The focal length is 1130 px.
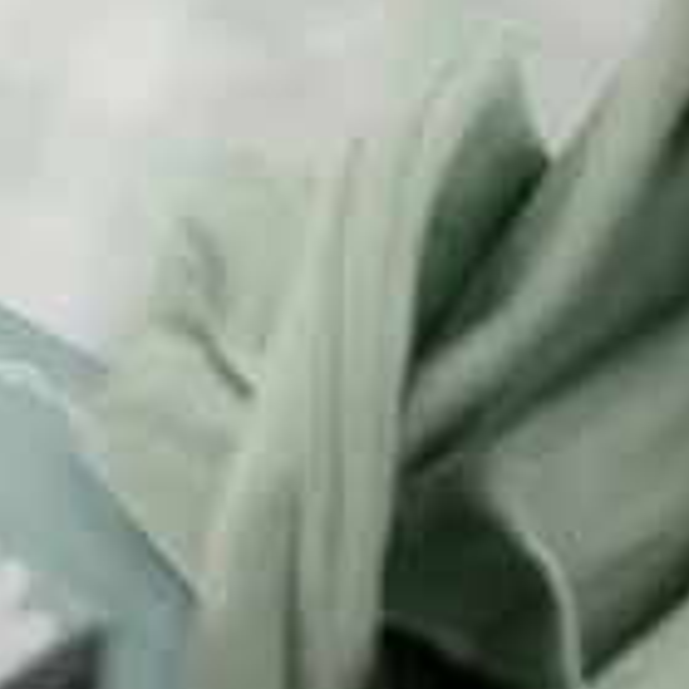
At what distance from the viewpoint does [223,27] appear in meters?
0.390

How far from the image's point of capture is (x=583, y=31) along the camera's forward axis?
337 mm

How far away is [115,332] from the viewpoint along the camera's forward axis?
0.390m

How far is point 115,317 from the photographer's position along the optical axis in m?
0.392

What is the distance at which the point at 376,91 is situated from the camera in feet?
1.193

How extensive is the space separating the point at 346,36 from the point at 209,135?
0.056m

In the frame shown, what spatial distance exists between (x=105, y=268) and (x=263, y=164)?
0.069 meters

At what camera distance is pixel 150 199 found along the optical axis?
39.4 centimetres

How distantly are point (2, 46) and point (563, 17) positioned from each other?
0.217 metres

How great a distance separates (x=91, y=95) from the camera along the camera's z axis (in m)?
0.412

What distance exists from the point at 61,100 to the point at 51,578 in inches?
6.92

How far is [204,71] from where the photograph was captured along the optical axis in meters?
0.391

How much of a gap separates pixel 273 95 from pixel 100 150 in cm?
7.0

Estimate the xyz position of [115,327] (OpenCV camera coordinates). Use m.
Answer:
(-0.080, -0.006, 0.391)

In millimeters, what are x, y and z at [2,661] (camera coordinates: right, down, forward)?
(-123, 115, 392)

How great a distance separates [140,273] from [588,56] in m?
0.159

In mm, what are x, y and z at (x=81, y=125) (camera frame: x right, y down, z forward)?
(-96, -80, 412)

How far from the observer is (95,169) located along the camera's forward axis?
0.406 metres
